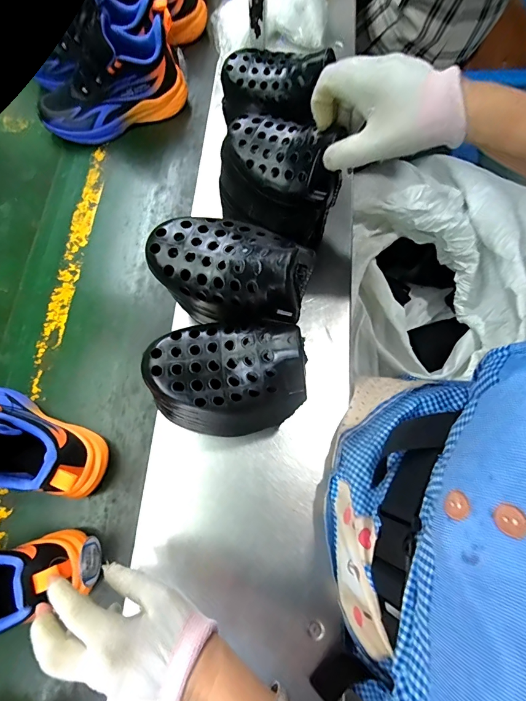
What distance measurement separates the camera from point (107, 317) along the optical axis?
0.517 m

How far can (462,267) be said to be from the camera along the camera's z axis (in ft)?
2.875

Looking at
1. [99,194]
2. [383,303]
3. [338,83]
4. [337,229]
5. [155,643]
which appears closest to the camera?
[155,643]

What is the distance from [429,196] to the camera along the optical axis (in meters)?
0.840

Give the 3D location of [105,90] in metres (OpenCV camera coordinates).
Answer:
(-0.250, -0.412, 0.587)

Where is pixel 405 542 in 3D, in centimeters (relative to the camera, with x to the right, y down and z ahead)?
(11.5, 15.4, 28.8)

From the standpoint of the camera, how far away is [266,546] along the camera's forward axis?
1.329 ft

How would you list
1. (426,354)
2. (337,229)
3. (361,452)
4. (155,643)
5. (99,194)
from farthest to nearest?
(426,354) > (99,194) > (337,229) > (361,452) > (155,643)

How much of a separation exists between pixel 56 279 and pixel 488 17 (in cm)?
106.4

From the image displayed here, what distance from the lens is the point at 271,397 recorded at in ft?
1.085

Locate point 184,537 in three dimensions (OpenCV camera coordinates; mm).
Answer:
(-90, 215, 406)

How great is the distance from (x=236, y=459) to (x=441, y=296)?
0.845 m

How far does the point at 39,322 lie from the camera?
0.515 m

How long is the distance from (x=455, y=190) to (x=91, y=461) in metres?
0.988

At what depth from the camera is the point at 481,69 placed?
1006mm

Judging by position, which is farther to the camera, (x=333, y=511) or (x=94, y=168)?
(x=94, y=168)

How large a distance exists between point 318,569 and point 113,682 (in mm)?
219

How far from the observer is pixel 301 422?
0.445 metres

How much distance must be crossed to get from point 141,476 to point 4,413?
16.4 cm

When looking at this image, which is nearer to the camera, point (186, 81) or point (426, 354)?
point (186, 81)

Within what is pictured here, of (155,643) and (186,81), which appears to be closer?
(155,643)

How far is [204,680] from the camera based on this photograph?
0.258 meters

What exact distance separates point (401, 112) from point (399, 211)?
1.861 ft
